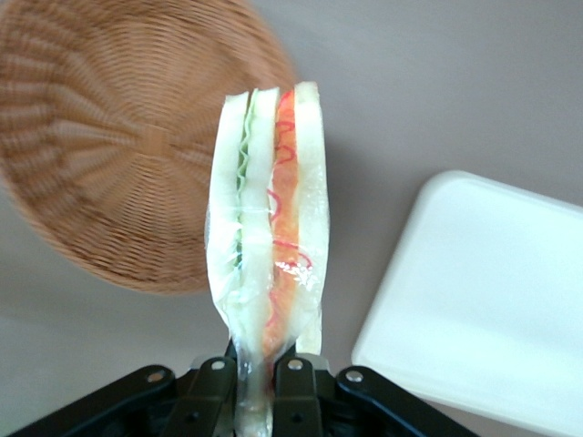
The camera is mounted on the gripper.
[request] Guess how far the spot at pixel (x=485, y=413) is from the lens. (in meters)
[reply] 0.44 m, roughly.
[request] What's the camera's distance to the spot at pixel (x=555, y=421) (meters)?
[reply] The depth is 0.43 m.
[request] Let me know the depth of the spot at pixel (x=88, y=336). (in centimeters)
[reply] Approximately 45 cm.
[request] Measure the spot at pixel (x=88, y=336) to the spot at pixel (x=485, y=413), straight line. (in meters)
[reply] They're about 0.51 m apart.
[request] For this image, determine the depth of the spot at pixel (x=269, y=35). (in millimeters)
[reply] About 269 mm.
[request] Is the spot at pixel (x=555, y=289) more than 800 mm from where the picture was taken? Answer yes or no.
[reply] no
